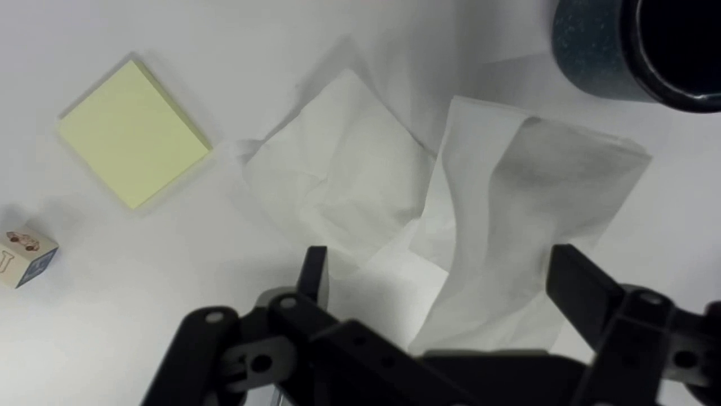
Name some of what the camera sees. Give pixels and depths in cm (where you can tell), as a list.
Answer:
- thin white tissue sheet [507,226]
- dark speckled mug [597,62]: 23.4 cm
- lettered block [25,256]: 30.6 cm

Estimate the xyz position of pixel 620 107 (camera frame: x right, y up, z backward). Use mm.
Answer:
(187, 72, -302)

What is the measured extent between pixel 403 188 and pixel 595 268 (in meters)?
0.193

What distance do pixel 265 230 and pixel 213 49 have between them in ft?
0.454

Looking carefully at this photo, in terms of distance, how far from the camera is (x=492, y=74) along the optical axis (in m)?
0.294

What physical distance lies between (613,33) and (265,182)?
24.1 centimetres

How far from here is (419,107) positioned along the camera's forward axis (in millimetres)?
302

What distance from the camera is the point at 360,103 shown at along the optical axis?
0.301 meters

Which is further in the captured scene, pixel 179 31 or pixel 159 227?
pixel 159 227

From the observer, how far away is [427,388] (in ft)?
0.245

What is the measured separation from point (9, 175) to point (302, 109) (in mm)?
232

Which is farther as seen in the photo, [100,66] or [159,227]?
[159,227]

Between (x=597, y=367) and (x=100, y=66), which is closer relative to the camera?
(x=597, y=367)

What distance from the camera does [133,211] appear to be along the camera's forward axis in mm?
327

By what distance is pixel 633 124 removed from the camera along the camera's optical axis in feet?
1.003

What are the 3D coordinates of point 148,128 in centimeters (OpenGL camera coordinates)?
(-15.5, 5.6, -29.7)

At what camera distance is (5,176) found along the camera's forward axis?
0.318 metres

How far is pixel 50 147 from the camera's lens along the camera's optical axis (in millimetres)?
311
